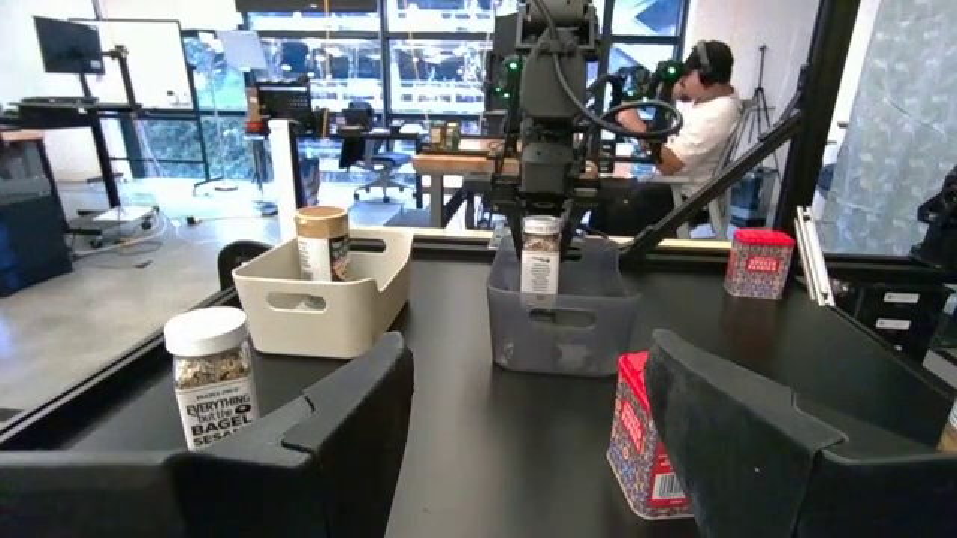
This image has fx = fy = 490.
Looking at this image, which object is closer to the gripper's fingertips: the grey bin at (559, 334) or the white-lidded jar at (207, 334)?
The white-lidded jar.
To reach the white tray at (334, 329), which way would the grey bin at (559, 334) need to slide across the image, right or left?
Left.
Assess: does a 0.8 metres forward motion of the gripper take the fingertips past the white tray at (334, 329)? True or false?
True.
